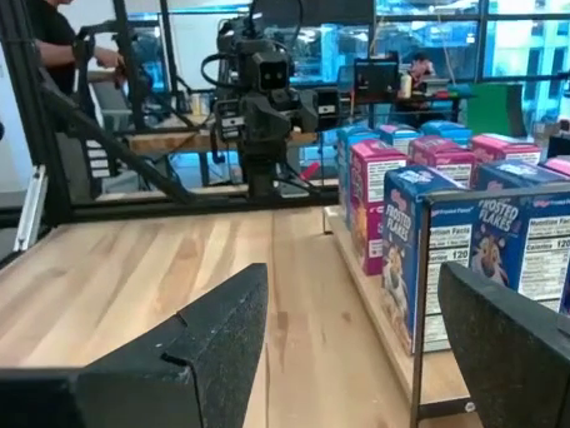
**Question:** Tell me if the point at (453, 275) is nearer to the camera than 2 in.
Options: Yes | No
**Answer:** No

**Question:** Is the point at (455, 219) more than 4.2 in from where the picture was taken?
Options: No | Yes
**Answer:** Yes

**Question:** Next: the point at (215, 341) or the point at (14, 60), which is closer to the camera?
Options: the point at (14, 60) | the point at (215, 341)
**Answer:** the point at (215, 341)

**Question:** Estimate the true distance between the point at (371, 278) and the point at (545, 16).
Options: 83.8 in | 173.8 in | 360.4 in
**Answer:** 173.8 in

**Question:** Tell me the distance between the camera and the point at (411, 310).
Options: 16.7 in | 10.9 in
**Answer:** 10.9 in

